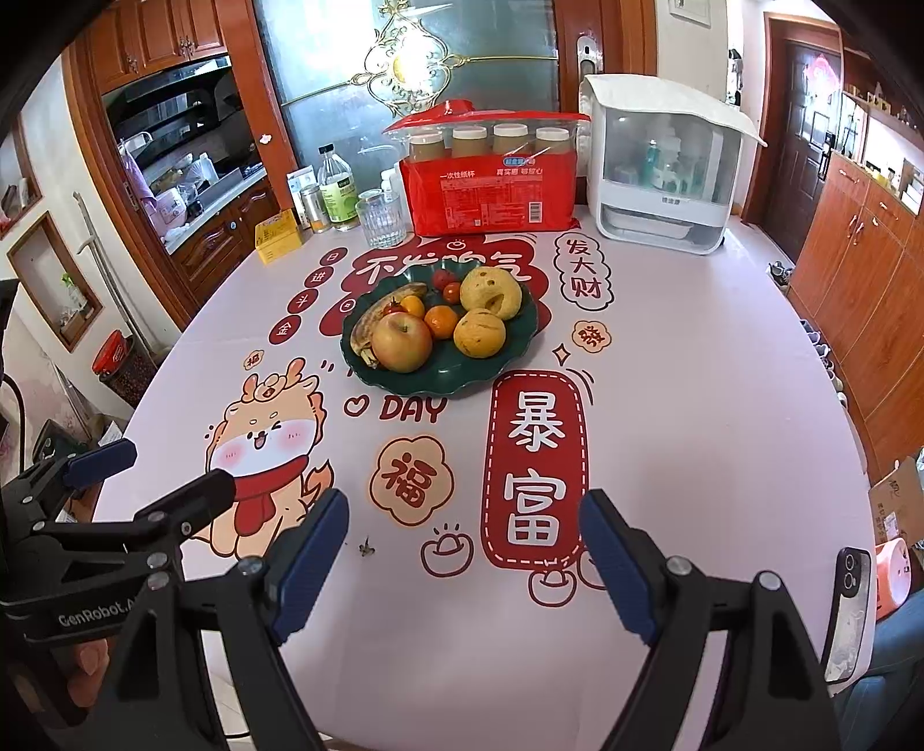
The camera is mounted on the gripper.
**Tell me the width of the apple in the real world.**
about 6.4 cm

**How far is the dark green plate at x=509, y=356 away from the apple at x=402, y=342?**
about 11.2 cm

